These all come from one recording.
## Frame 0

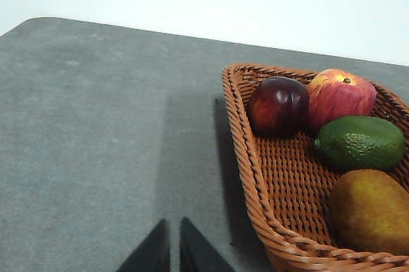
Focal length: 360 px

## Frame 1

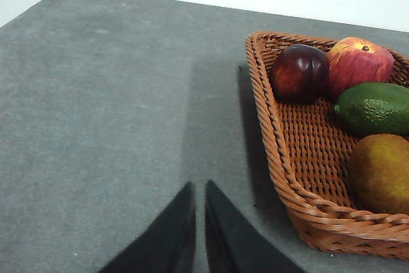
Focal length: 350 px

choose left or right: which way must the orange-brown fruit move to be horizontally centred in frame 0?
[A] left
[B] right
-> A
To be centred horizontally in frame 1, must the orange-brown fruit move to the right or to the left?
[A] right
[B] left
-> B
